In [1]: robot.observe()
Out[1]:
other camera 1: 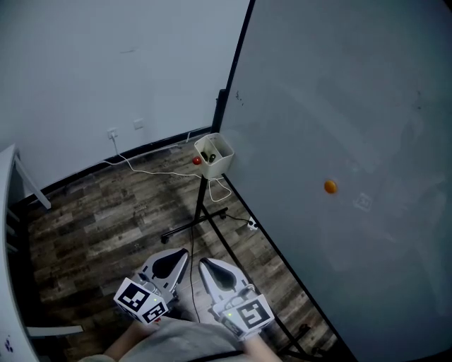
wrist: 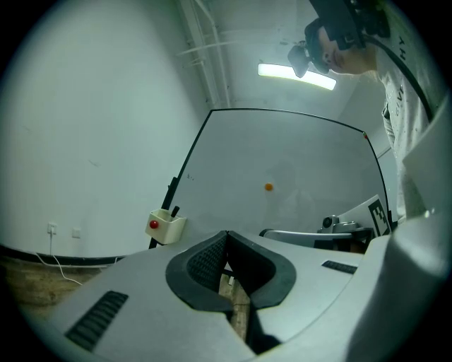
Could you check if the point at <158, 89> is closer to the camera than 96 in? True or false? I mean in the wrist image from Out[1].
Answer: True
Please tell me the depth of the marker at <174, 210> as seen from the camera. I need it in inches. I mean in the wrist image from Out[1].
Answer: 14.4 in
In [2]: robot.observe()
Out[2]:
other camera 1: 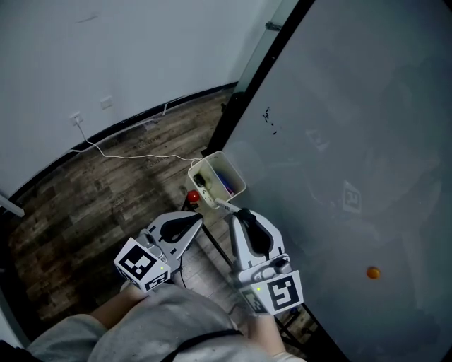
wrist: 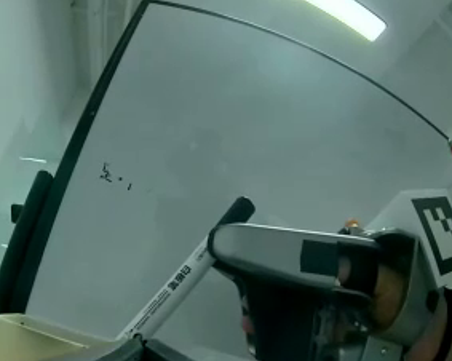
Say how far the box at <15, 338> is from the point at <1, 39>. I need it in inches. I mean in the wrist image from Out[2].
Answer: 69.1 in
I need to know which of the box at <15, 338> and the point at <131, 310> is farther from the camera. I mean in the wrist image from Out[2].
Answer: The point at <131, 310>
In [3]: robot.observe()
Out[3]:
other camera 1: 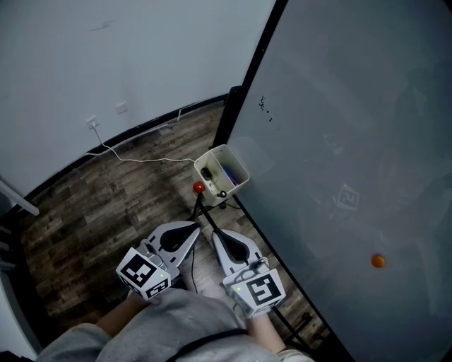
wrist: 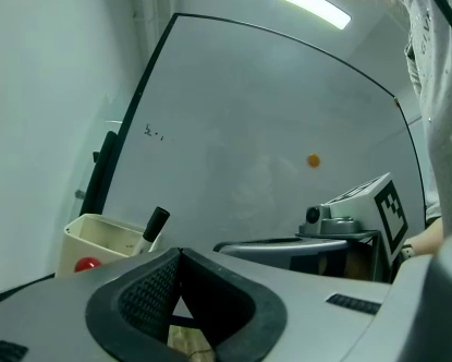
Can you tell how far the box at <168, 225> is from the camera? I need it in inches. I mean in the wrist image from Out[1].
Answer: 14.0 in
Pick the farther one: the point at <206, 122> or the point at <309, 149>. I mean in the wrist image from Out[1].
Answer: The point at <206, 122>
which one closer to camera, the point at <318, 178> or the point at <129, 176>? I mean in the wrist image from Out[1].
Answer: The point at <318, 178>
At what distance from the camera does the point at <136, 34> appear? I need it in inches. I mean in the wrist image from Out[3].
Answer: 62.7 in
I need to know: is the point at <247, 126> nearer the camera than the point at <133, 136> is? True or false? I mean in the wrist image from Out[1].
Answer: True
